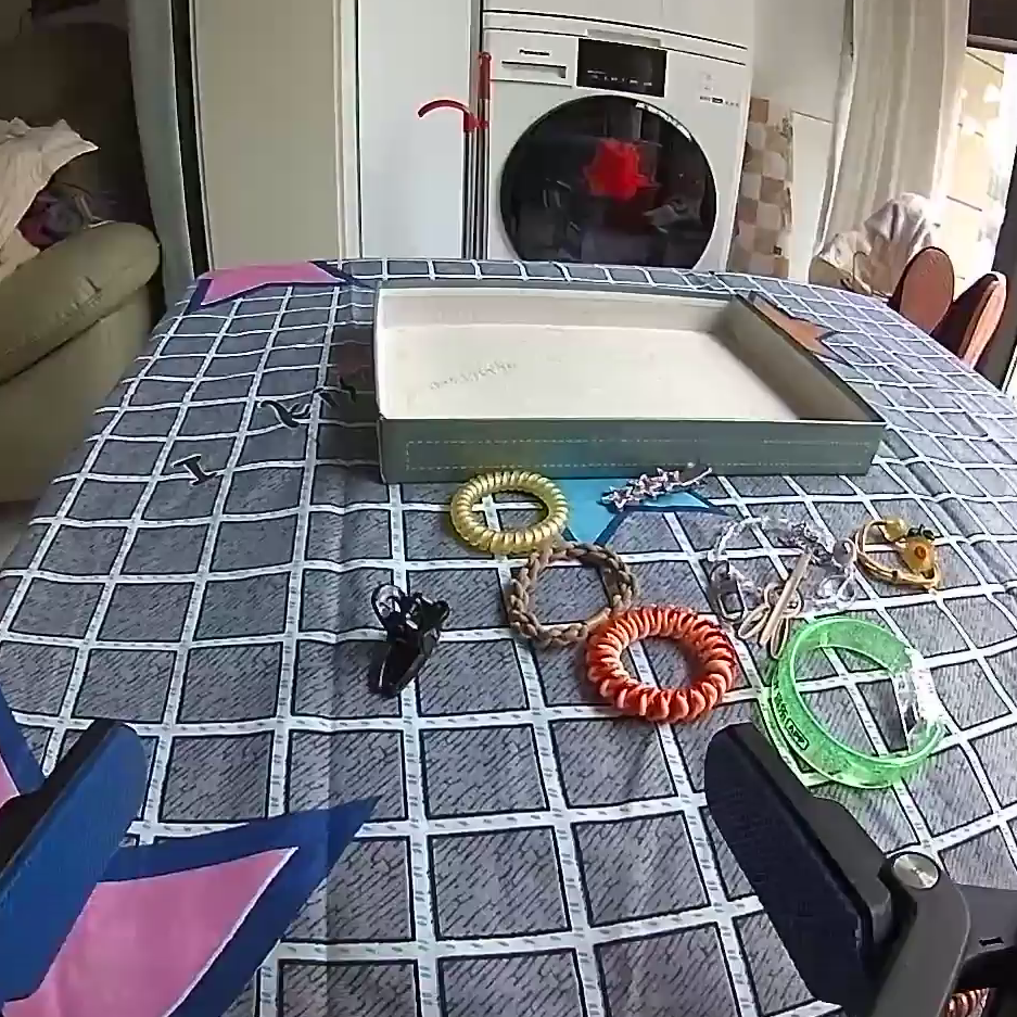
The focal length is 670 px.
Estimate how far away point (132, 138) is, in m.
1.08
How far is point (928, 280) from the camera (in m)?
0.82
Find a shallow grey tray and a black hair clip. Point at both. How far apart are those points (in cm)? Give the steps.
Shallow grey tray: at (561, 380), depth ≈ 40.4 cm
Black hair clip: at (410, 621), depth ≈ 22.7 cm
Offset in the image plane ≈ 15.5 cm
Depth offset = 40.4 - 22.7 = 17.7 cm
Total distance = sqrt(offset in the image plane^2 + depth offset^2) = sqrt(15.5^2 + 17.7^2) = 23.5 cm
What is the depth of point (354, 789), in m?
0.20
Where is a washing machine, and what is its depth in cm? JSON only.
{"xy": [615, 150], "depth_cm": 122.1}
